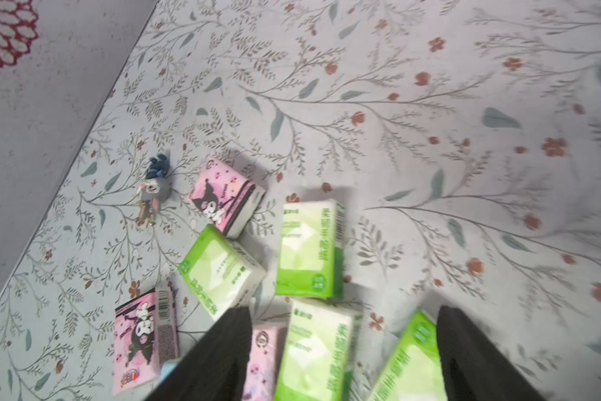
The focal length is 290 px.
Suppose the rabbit keychain gets packed so it sits right over the green-and-white pocket tissue pack located at [322, 336]. In the photo, does the rabbit keychain move left or right?
[a] left
[b] right
-> [b]
Someone sees this photo reflected in a mirror. Which half, right or left, should they look at to find the rabbit keychain?
[a] left
[b] right
-> [b]
Nudge the green-and-white pocket tissue pack located at [322, 336] a little rightward in the picture: are the pink pack located at [146, 323] and the green-and-white pocket tissue pack located at [322, 336] then further apart or closer together?
[a] closer together
[b] further apart
-> [b]
Trimming a strip off just one side edge, which side, left or right, would you crop to cut out the green pack located at [310, 264] but keep the pink pack located at [146, 323]?
[a] left
[b] right
-> [b]
Suppose a depth sensor's output is colored so far things are bright and near things are dark. Which of the rabbit keychain or the green-and-white pocket tissue pack located at [322, 336] shows up brighter?
[a] the green-and-white pocket tissue pack
[b] the rabbit keychain
-> [b]
